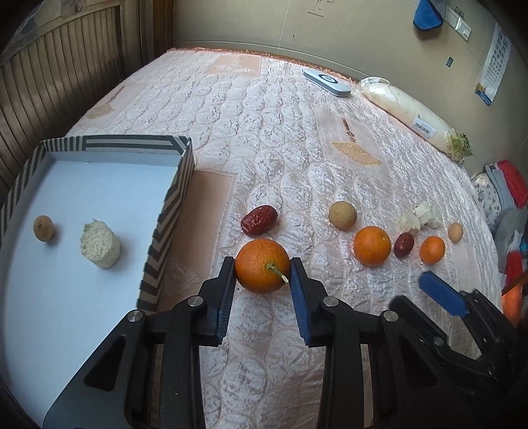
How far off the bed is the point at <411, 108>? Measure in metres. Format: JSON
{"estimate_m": 0.052}
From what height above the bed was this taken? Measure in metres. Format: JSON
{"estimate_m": 0.141}
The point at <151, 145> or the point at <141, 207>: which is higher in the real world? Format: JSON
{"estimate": "point at <151, 145>"}
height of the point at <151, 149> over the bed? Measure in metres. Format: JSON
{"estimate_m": 0.022}
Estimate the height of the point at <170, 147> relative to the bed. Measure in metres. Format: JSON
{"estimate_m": 0.025}
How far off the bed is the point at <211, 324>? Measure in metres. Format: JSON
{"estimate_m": 0.057}
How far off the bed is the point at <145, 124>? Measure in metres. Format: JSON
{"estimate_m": 0.000}
